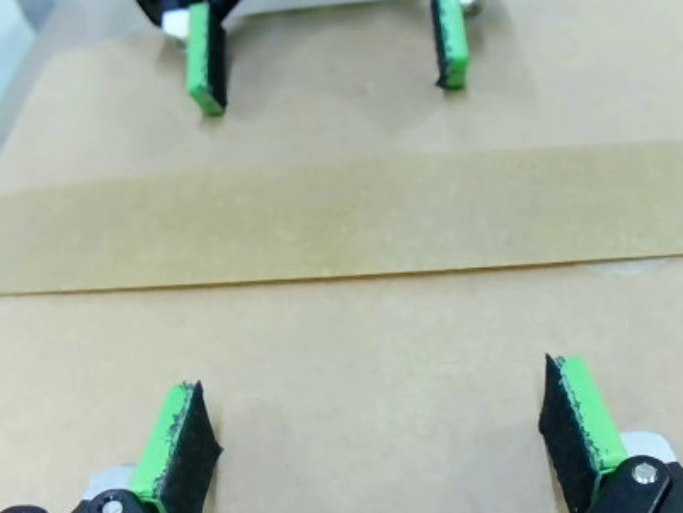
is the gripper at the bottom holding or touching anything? It isn't holding anything; the fingers are open and empty.
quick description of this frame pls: Green-and-black gripper fingers at the top and bottom of the frame, over a flat brown cardboard-like surface with a darker tan strip running across it.
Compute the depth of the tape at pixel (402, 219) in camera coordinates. Approximately 0.185m
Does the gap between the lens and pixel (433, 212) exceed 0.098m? Yes
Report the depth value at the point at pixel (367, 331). Approximately 0.165m
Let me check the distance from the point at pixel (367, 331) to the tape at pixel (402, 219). Approximately 0.039m
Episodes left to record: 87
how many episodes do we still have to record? 87 episodes
